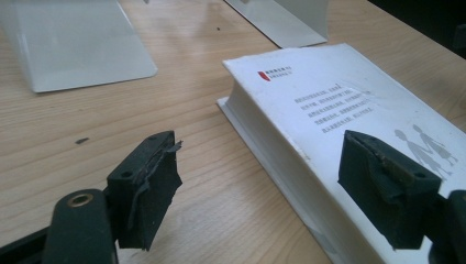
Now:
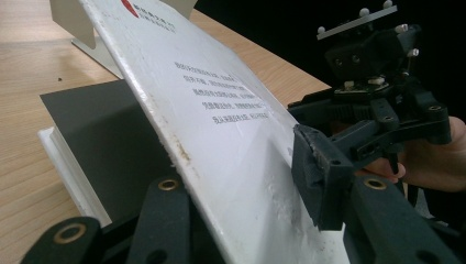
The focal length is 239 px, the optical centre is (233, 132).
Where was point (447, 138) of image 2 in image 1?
out of view
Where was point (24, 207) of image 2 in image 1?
[212, 127]
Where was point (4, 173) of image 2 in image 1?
[195, 99]
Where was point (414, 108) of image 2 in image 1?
out of view
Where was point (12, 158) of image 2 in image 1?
[198, 89]
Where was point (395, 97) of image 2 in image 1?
out of view
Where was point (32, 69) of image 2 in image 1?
[197, 20]
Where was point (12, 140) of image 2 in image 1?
[195, 75]
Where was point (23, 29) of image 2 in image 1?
out of view
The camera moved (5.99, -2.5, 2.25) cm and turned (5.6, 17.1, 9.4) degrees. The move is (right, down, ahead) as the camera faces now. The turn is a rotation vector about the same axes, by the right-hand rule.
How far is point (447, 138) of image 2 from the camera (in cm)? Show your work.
In image 1: out of view, so can't triangulate
Estimated depth ≈ 14.6 cm
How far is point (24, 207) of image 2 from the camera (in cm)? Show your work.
In image 1: (212, 127)
Lens distortion: small
Without the rotation = (212, 127) rotated by (-5.6, -17.1, -9.4) degrees = (137, 161)
Shift in x = 137 - 24 = 113 px
Pixels from centre = 137 - 233 = -96 px
Depth = (focal length · move right - pixels from centre · move ahead) / shift = (239 · 5.99 - (-96) · 2.25) / 113 = (1431.61 - (-216)) / 113 = 1647.61 / 113 = 14.6 cm
